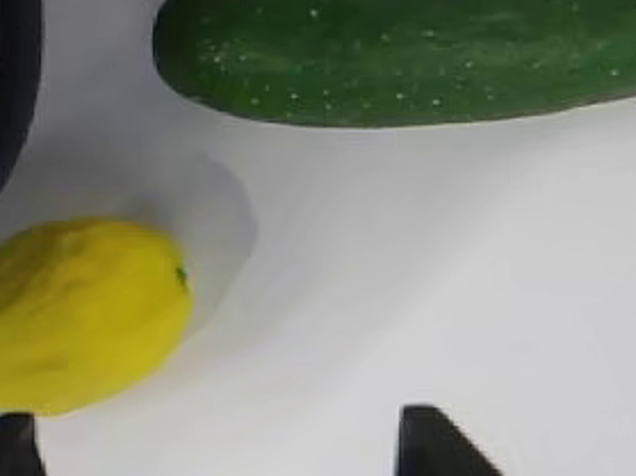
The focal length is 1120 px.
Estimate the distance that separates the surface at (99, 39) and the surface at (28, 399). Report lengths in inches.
4.3 in.

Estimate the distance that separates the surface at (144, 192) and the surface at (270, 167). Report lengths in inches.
1.5 in.

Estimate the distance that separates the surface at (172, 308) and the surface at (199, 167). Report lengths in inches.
2.0 in.

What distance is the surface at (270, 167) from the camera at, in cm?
31.2 cm.

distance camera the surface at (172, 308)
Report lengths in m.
0.282 m.

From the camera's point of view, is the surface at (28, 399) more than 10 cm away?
Yes.

